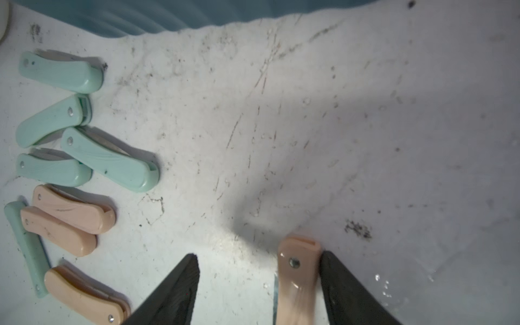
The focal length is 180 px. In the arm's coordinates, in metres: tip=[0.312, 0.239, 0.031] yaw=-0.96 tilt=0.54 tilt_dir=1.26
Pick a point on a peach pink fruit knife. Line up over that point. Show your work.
Peach pink fruit knife: pixel (298, 275)
Where the gripper would land: (266, 250)
Error right in the image ≈ 0.020 m
Error up in the image ≈ -0.005 m
Image right, in the arm's axes = (cos(yaw), sin(yaw)) = (cos(-0.96), sin(-0.96)) = (0.574, -0.819)
Image up, in the arm's axes = (-sin(yaw), cos(yaw)) = (0.819, 0.574)
Move = error right × image right + error up × image up = 0.020 × (0.574, -0.819) + (-0.005) × (0.819, 0.574) = (0.007, -0.019) m
Goal = tip + move = (0.312, 0.239) + (0.007, -0.019) = (0.319, 0.220) m
Distance to move = √(0.007² + (-0.019)²) = 0.02025 m
Already lined up (within 0.02 m)? 0.02025 ≥ 0.02, so no
